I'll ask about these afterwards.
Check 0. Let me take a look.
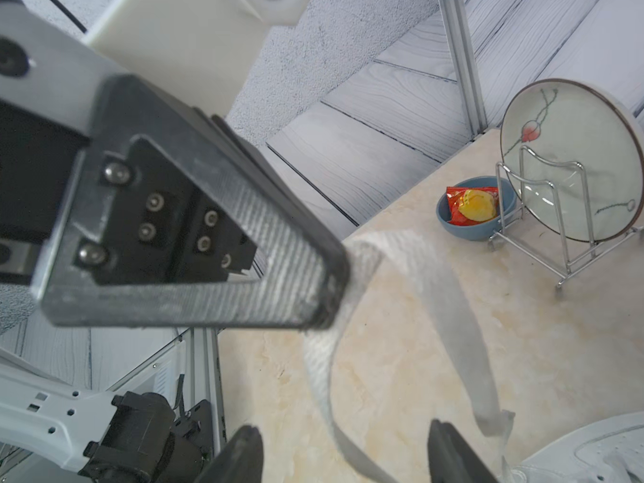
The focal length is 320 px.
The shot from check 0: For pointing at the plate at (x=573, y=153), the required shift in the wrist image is up.
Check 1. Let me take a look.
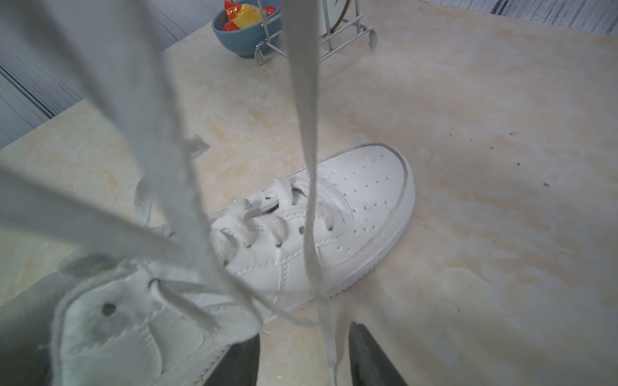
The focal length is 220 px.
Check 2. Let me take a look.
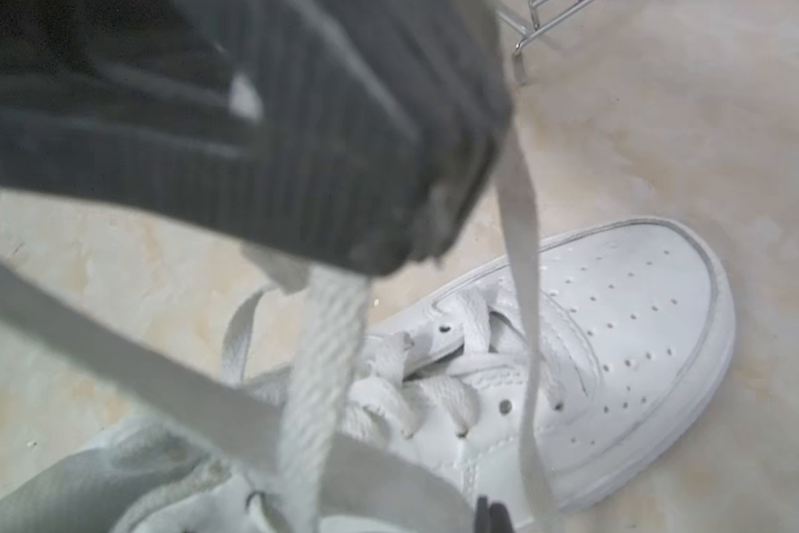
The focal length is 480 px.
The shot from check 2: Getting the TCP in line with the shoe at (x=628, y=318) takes 48 millimetres right and 1 millimetre up.
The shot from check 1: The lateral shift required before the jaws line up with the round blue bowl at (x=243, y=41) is 93 millimetres left.
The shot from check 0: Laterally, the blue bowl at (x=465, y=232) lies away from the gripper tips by 172 millimetres right.
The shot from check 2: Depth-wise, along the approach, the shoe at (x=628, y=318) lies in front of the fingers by 62 millimetres.
